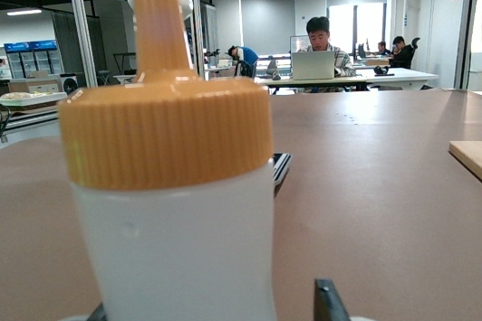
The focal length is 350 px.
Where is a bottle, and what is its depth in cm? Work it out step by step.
Pixel: (179, 216)
Edges: (67, 169), (269, 157)
Span in pixels = √((269 − 67)² + (169 − 157)²) = 202 px
Actual span ≈ 5.0 cm
Depth = focal length × actual span / span in pixels = 350 × 5.0 / 202 = 8.7 cm
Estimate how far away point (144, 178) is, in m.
0.078
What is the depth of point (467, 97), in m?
1.238
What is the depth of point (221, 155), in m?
0.081
